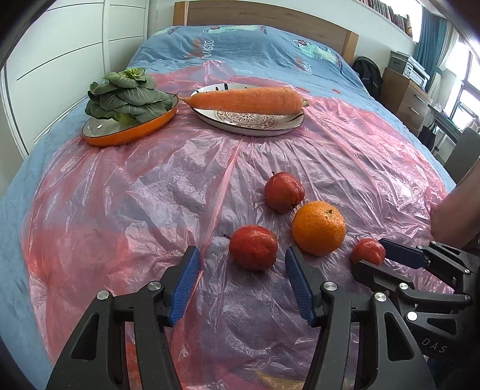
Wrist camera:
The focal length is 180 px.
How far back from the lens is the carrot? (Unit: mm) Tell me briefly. In this image, the depth of the carrot is roughly 247mm.
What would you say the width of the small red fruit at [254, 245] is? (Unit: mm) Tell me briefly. The true width of the small red fruit at [254, 245] is 31mm.
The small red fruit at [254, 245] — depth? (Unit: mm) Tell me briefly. Seen from the camera, the small red fruit at [254, 245] lies at a depth of 111mm.
